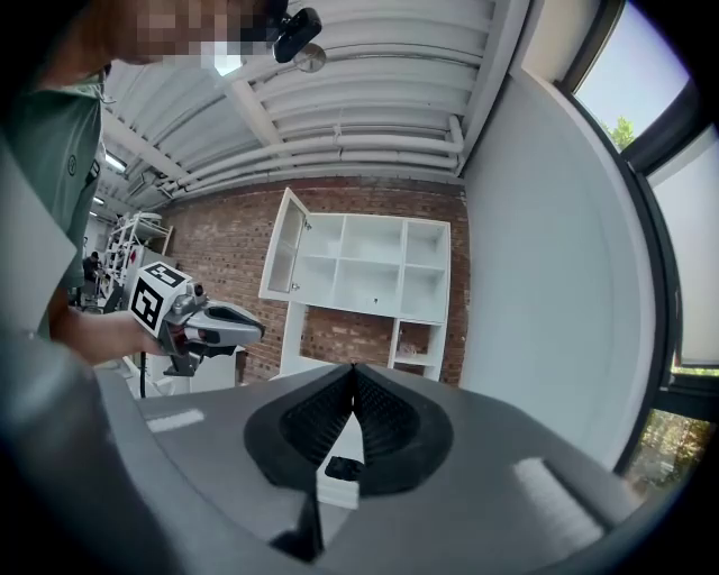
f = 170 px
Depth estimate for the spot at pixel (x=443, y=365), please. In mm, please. 1182 mm.
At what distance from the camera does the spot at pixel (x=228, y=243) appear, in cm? 164.4 cm.
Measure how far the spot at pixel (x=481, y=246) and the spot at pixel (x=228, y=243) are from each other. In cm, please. 244.3 cm.
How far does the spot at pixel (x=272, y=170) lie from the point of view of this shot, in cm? 150.9 cm.
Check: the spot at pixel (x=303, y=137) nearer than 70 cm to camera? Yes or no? No.
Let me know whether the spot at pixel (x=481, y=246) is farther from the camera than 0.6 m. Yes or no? Yes.
